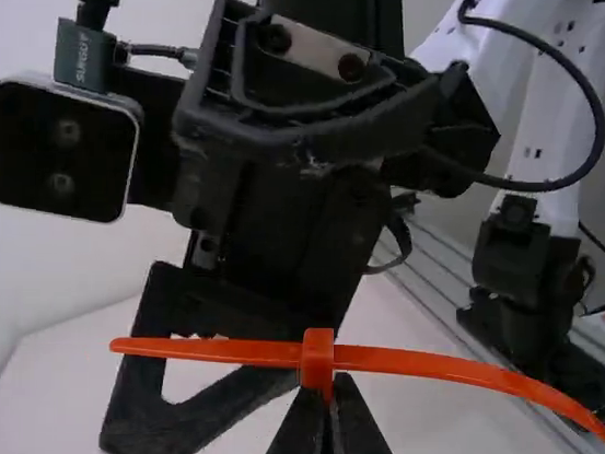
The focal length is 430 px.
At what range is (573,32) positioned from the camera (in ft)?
1.124

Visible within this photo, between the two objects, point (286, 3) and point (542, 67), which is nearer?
point (286, 3)

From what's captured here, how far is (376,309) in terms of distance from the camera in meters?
0.642

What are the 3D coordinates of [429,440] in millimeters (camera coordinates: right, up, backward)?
(130, -219, -421)

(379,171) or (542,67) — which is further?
(542,67)

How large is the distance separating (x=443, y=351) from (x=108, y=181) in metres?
0.486

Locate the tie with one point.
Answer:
[426,362]

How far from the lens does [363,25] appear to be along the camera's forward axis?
0.652 ft

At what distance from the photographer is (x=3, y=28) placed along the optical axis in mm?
687

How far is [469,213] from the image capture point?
917 mm

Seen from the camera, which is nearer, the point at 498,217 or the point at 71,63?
the point at 71,63

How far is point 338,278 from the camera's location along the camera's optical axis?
0.145 metres

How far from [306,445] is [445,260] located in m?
0.632

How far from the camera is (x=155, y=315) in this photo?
0.440ft

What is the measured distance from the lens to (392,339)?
1.880 ft

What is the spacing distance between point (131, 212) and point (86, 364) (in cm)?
28.5

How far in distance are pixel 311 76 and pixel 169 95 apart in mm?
58

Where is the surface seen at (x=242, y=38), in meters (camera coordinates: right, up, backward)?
(-0.014, 0.044, -0.103)
